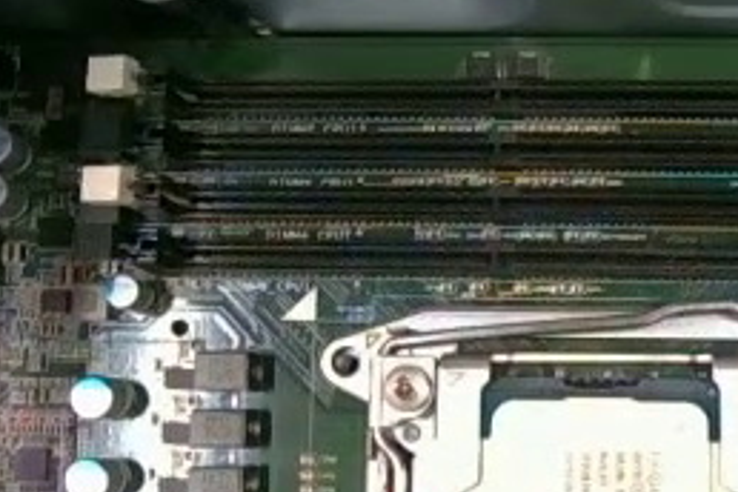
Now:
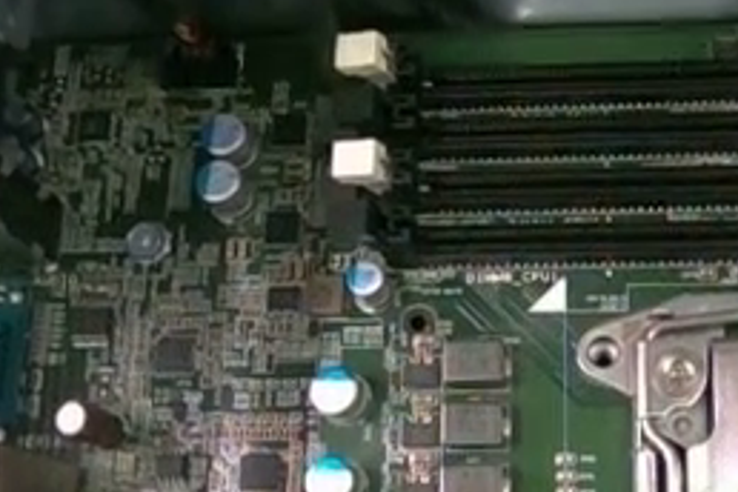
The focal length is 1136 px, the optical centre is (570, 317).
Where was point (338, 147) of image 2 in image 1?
[86, 172]
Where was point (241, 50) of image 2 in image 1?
[17, 52]
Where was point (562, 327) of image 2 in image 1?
[311, 335]
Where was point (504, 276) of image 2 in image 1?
[261, 285]
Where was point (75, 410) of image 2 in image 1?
out of view
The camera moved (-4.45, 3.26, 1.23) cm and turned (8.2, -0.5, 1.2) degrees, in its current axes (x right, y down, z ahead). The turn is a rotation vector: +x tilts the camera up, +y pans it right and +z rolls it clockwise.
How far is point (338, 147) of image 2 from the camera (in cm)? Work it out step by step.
In image 1: (86, 172)
Lens distortion: small
Without the rotation = (86, 172) rotated by (-8.2, 0.5, -1.2) degrees = (100, 346)
Parallax in x = 100 - 338 = -238 px
Pixels from centre = 100 - 570 = -470 px
Depth = (focal length * move right - pixels from centre * move ahead) / parallax = (1136 * (-4.45) - (-470) * 1.23) / (-238) = (-5055.2 - (-578.1)) / (-238) = -4477.1 / (-238) = 18.8 cm
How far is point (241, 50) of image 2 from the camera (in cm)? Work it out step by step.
In image 1: (17, 52)
Lens distortion: small
Without the rotation = (17, 52) rotated by (-8.2, 0.5, -1.2) degrees = (37, 231)
Parallax in x = 37 - 241 = -204 px
Pixels from centre = 37 - 570 = -533 px
Depth = (focal length * move right - pixels from centre * move ahead) / parallax = (1136 * (-4.45) - (-533) * 1.23) / (-204) = (-5055.2 - (-655.59)) / (-204) = -4399.61 / (-204) = 21.6 cm
